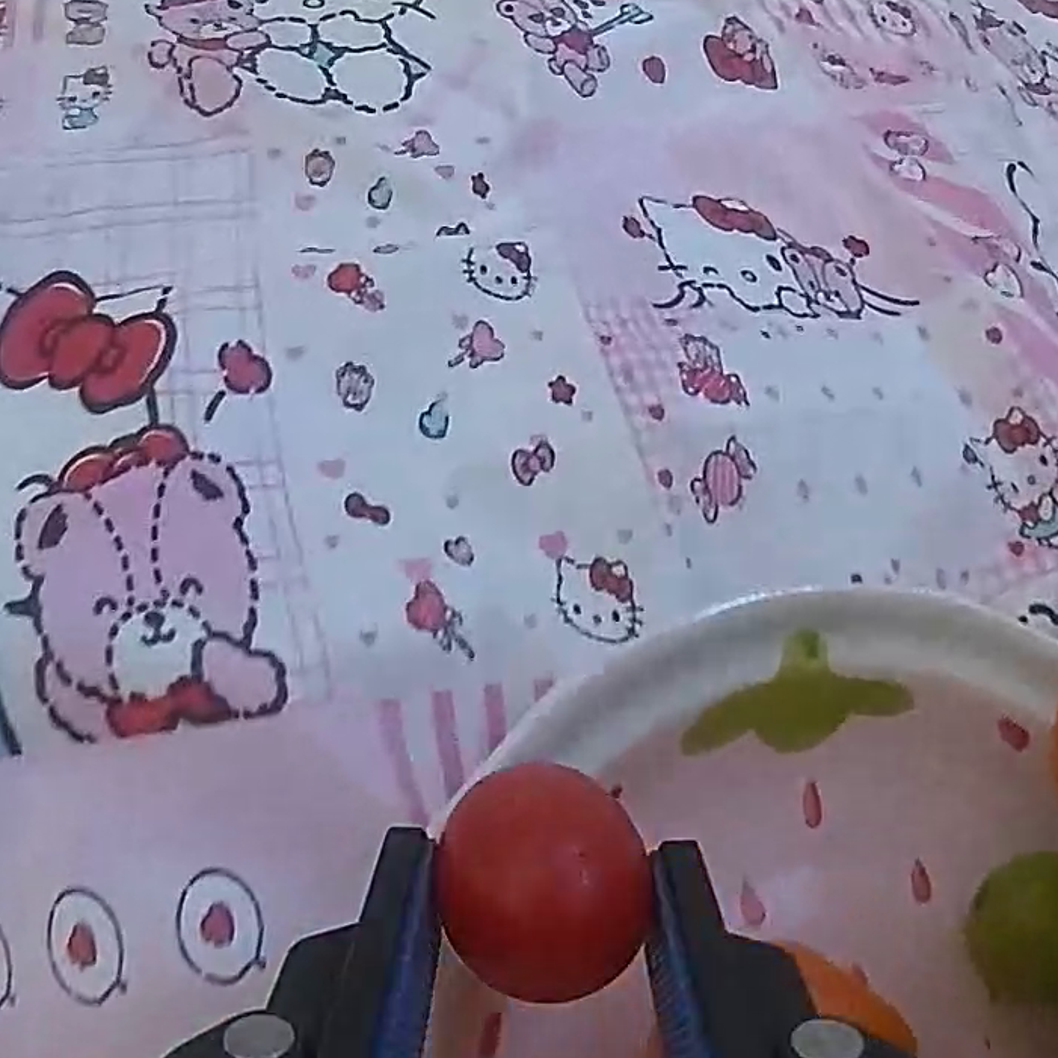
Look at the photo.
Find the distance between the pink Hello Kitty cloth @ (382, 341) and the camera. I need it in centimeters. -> 18.7
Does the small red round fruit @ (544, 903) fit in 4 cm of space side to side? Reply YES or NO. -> YES
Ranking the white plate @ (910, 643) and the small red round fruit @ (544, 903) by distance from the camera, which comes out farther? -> white plate
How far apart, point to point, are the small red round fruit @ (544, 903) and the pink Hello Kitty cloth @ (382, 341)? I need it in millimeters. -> 129
